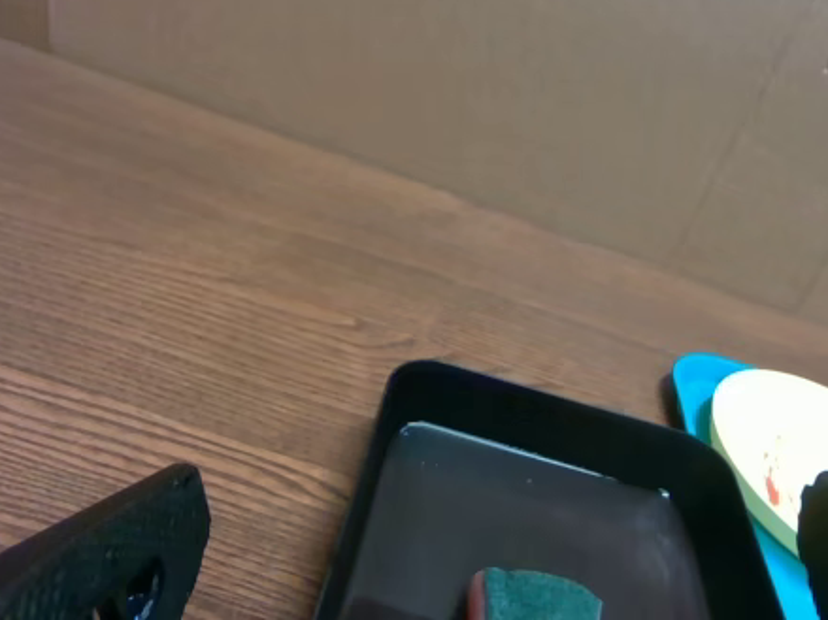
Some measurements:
Euclidean distance, fingertips → the black tray @ (542, 441)? Answer in a sentence. Answer: That's about 10 inches.
